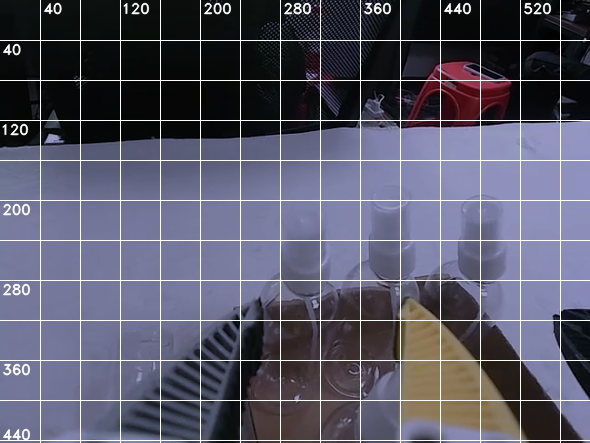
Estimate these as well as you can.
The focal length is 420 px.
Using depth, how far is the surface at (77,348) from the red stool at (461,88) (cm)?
Straight line: 149.0 cm.
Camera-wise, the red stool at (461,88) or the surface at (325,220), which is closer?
The surface at (325,220) is closer to the camera.
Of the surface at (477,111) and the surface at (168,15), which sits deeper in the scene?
It's the surface at (477,111).
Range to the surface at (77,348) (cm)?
Close to 26.6 cm.
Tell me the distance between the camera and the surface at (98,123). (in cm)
I'd say 54.8 cm.
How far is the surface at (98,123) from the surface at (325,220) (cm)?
About 35.4 cm.
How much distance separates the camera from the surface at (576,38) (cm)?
I'd say 146.4 cm.
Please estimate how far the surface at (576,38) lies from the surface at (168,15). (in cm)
I get 159.5 cm.
